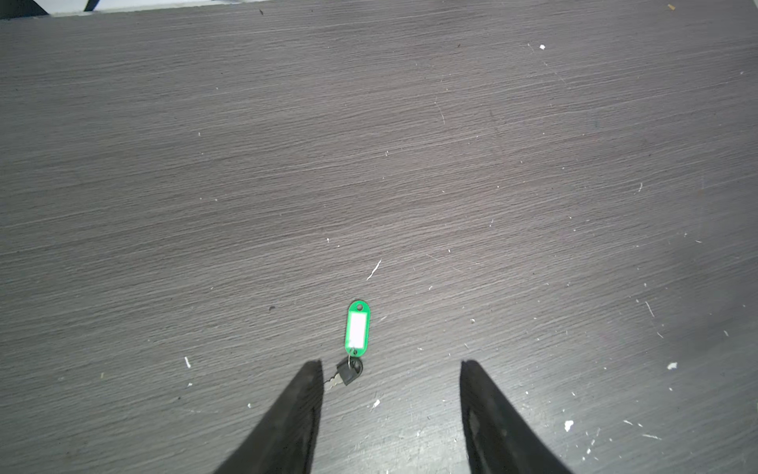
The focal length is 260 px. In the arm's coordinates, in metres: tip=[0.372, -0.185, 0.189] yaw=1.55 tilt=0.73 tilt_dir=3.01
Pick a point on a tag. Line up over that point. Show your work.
Tag: at (357, 328)
Spot straight below the gripper: (369, 330)
Error right in the image: about -0.012 m
Error up in the image: about 0.003 m
Image right, in the arm's axes = (cos(yaw), sin(yaw)) = (cos(1.55), sin(1.55)) = (0.021, 1.000)
Image up, in the arm's axes = (-sin(yaw), cos(yaw)) = (-1.000, 0.021)
Move = error right * image right + error up * image up = -0.012 * (0.021, 1.000) + 0.003 * (-1.000, 0.021) = (-0.003, -0.012) m
Target = tip + move = (0.372, -0.185) + (-0.003, -0.012) = (0.369, -0.197) m
Length of the move = sqrt((-0.003)^2 + (-0.012)^2) = 0.012 m
Lined up already (within 0.02 m)? 0.012 < 0.02, so yes
